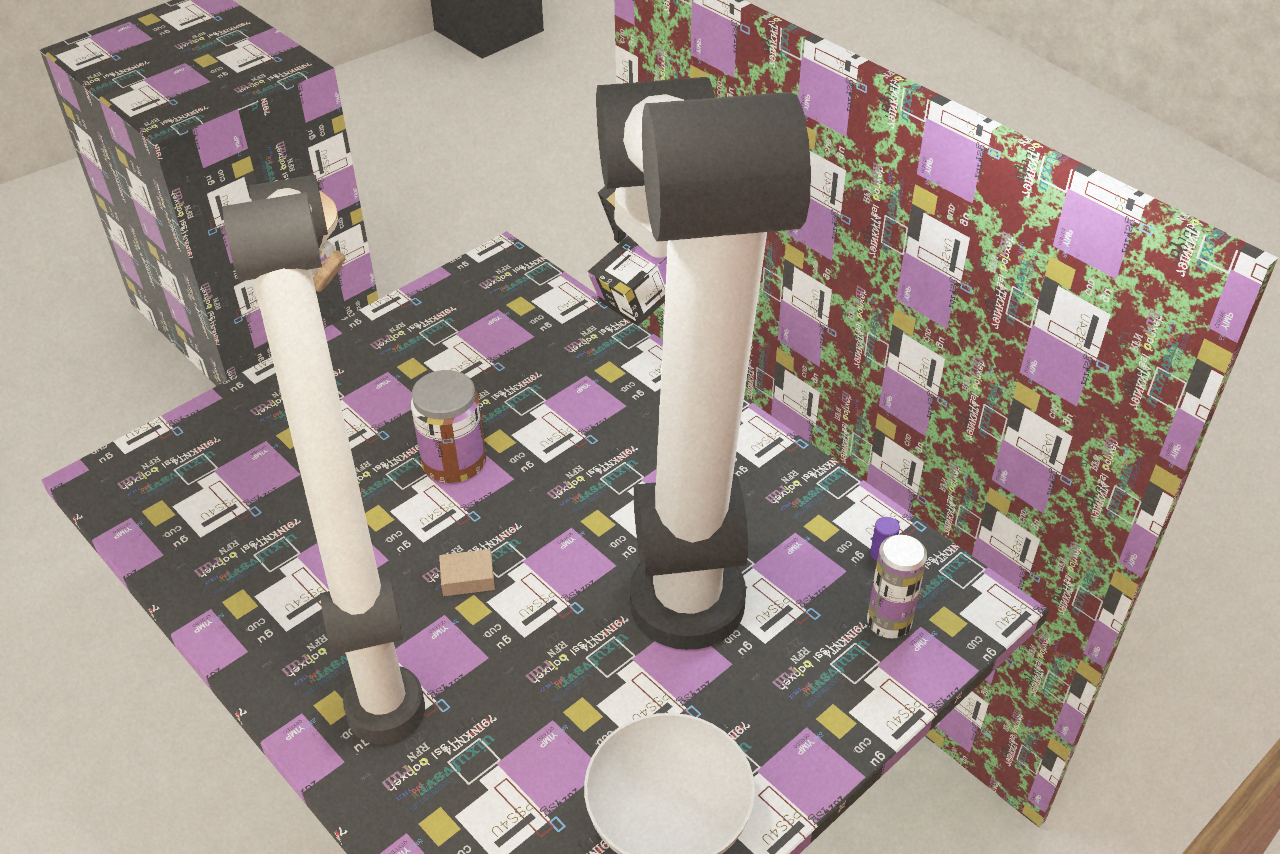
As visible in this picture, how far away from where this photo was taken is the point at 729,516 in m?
1.462

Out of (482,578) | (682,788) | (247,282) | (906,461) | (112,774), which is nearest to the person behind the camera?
(682,788)

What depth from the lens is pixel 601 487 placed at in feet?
5.738

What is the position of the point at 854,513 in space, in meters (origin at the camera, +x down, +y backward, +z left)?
(0.111, -1.713, -0.275)

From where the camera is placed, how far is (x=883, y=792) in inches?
93.01

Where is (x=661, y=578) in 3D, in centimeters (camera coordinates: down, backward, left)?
(17.5, -153.9, -2.5)

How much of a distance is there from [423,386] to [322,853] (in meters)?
1.020

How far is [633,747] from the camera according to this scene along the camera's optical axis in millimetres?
1438

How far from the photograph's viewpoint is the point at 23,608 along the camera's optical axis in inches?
105.04

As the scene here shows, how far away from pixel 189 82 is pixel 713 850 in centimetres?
204.0

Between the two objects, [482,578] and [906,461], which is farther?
[906,461]

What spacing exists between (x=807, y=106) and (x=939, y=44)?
8.420ft

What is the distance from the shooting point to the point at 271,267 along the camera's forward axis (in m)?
1.162

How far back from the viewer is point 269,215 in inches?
45.23

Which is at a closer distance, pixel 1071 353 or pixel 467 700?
pixel 467 700

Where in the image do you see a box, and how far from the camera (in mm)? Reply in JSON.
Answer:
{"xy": [466, 572], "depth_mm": 1619}

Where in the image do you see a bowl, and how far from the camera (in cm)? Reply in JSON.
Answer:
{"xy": [669, 787], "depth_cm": 143.5}

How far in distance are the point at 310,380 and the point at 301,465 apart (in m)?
0.097

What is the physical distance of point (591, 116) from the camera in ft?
12.878
